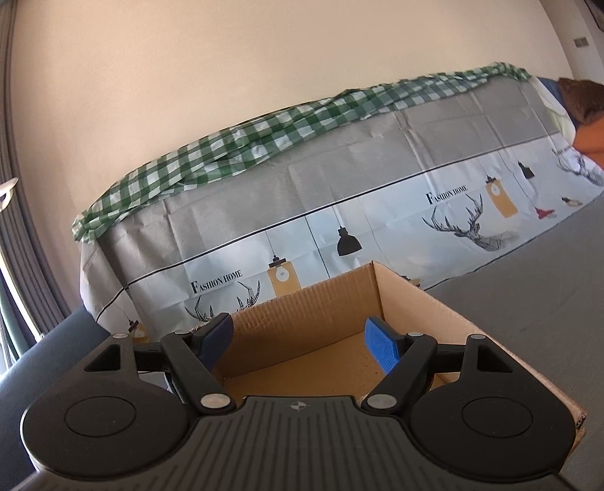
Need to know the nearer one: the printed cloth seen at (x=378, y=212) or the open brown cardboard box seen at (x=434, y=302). The open brown cardboard box.
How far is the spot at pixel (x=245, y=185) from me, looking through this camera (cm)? Around 65.5 centimeters.
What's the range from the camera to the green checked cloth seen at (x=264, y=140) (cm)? Maybe 65.0 centimeters.
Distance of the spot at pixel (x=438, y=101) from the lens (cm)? Maybe 66.4 centimeters.
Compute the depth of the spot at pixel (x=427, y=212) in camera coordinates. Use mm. 645 millimeters, roughly.
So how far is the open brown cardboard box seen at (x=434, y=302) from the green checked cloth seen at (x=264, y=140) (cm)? 56.2 centimeters or so.
